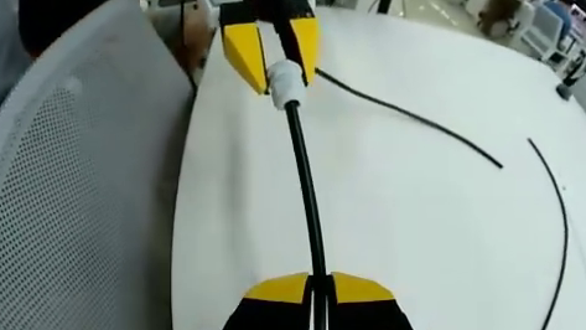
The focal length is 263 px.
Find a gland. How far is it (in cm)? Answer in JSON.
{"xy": [282, 83], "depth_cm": 14.2}
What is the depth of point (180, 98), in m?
0.303
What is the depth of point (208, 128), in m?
0.286
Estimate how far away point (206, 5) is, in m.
0.152
